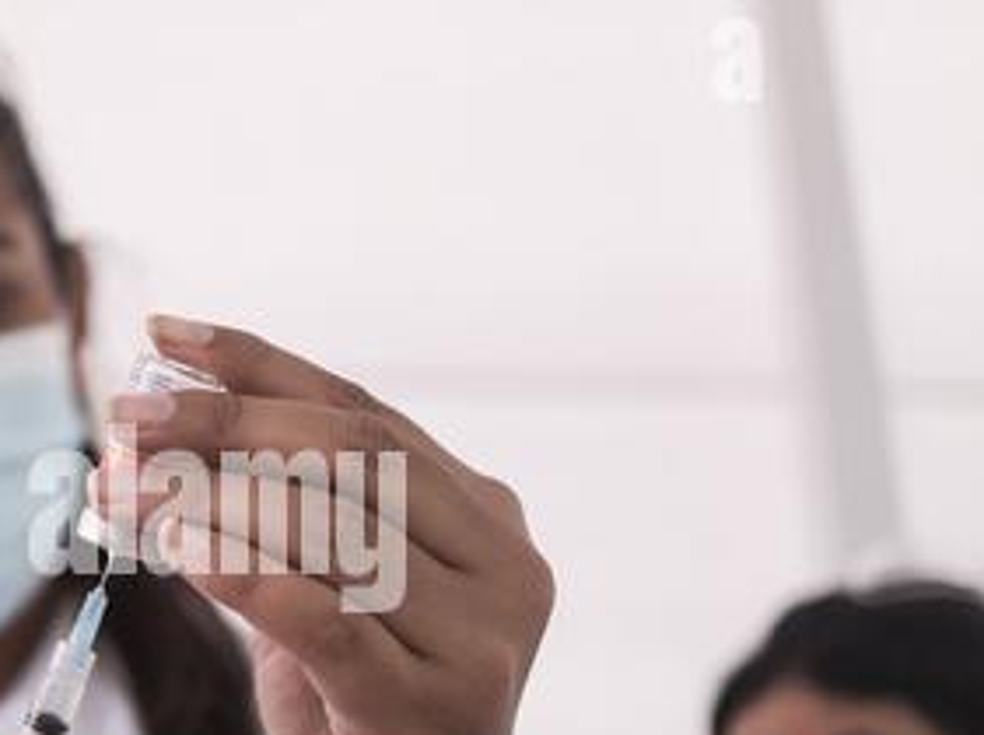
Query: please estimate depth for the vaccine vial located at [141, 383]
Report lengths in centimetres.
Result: Estimated at 68.6cm.
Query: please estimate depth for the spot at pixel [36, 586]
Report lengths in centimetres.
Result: Estimated at 103.0cm.
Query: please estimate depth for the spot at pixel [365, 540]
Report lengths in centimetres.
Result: Estimated at 67.2cm.
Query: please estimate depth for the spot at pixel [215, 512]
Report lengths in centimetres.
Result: Estimated at 66.8cm.
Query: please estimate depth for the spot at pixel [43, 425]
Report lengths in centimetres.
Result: Estimated at 102.2cm.
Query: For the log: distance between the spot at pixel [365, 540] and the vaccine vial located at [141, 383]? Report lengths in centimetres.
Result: My estimate is 6.3cm.
